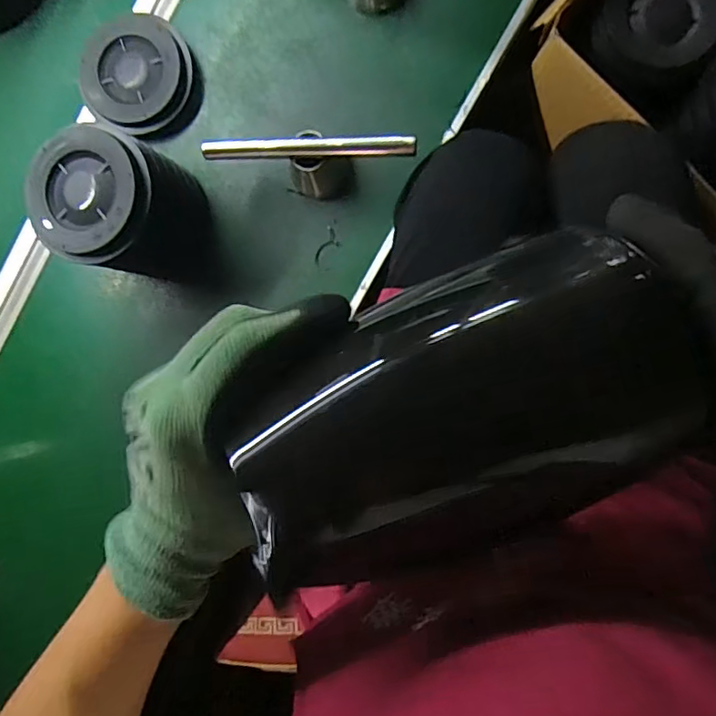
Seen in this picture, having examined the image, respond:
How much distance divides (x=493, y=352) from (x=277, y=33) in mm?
472

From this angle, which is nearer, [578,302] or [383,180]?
[578,302]

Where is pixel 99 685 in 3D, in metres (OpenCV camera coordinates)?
(-0.119, 0.150, 0.255)

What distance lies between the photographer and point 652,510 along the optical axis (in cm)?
43.6

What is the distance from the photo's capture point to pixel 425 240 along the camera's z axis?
0.500 m

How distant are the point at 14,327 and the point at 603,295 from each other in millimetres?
627

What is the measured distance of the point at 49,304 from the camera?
625mm

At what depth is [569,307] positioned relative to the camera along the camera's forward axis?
11.00 inches

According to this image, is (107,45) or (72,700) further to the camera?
(107,45)

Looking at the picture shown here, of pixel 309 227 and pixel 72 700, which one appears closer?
pixel 72 700

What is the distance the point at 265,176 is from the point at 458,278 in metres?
0.384

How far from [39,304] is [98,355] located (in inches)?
3.51

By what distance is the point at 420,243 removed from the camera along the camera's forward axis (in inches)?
19.71

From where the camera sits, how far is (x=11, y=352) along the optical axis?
2.080 ft

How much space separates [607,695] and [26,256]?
660 mm

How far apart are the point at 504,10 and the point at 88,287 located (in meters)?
0.519

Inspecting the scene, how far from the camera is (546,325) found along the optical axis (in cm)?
28.4

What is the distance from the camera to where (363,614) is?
1.041ft

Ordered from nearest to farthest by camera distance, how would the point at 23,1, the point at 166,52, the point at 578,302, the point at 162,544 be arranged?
the point at 162,544
the point at 578,302
the point at 166,52
the point at 23,1

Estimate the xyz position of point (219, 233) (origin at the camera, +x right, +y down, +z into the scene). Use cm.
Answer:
(-15.1, -13.6, 60.5)

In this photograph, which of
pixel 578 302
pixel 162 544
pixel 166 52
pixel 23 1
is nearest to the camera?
pixel 162 544

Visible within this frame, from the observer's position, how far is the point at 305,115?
59.1 centimetres

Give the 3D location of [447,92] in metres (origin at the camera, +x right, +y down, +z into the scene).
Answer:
(0.092, -0.275, 0.576)
